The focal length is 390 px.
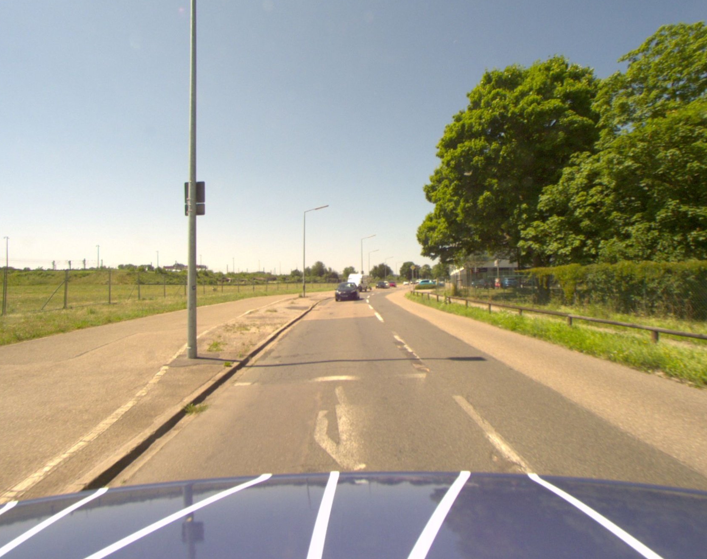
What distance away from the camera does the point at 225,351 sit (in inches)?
348

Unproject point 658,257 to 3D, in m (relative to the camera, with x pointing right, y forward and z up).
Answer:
(10.57, 13.94, 0.75)

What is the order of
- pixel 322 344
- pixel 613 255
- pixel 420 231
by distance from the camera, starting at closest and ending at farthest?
pixel 322 344
pixel 613 255
pixel 420 231

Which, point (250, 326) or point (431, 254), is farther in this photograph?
point (431, 254)

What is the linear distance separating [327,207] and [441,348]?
3036 centimetres

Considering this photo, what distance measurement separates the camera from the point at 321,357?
837cm

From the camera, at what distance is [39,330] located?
1094cm

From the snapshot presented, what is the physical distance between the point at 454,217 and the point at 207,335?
20.9m

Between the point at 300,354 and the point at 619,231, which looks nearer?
the point at 300,354

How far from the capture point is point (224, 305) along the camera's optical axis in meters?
22.5

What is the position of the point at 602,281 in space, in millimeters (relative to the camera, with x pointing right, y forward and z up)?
(10137, 16259, -59)

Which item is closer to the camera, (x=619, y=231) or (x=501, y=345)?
(x=501, y=345)

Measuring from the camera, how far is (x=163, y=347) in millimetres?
9017

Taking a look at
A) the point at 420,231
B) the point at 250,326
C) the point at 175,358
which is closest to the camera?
the point at 175,358

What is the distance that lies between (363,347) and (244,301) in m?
20.2

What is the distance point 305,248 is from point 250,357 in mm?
29072

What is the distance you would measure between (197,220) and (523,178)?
64.9 ft

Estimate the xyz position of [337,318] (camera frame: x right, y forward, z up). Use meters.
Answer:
(-0.73, 16.71, -1.68)

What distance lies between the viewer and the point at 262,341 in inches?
410

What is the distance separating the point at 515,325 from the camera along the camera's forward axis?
11023 mm

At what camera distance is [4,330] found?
35.8 feet

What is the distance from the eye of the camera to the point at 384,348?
897cm

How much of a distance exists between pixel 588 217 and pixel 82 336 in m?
19.6
